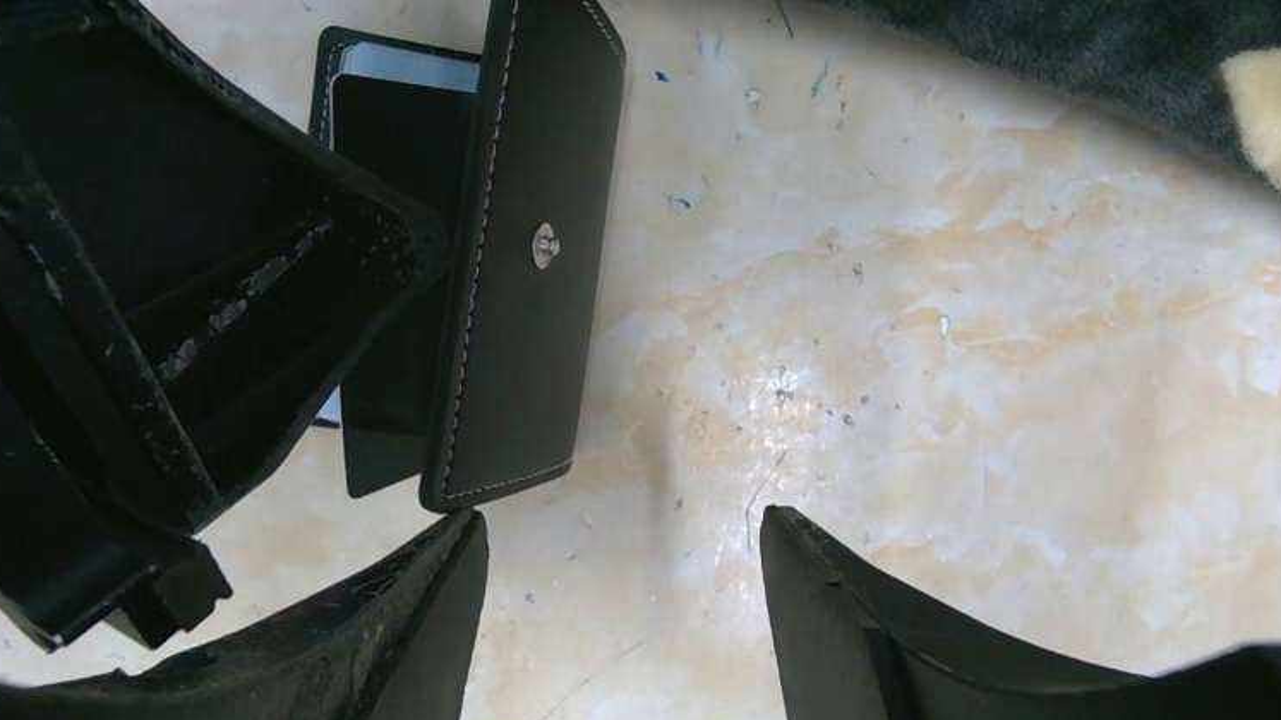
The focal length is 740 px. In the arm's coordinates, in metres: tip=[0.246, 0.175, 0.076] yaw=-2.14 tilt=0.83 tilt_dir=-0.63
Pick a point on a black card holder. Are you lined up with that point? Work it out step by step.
Black card holder: pixel (462, 386)
Going straight down, the gripper lands at: (618, 479)
Gap right in the image ≈ -0.030 m
Gap up in the image ≈ 0.026 m
Image right, in the arm's axes = (cos(yaw), sin(yaw)) = (cos(-2.14), sin(-2.14)) = (-0.539, -0.842)
Image up, in the arm's axes = (-sin(yaw), cos(yaw)) = (0.842, -0.539)
Move = gap right × image right + gap up × image up = -0.030 × (-0.539, -0.842) + 0.026 × (0.842, -0.539) = (0.038, 0.011) m
Target = tip + move = (0.246, 0.175) + (0.038, 0.011) = (0.284, 0.186) m
Length of the move = √(0.038² + 0.011²) = 0.040 m
Lined up (within 0.02 m)? 0.040 ≥ 0.02, so no
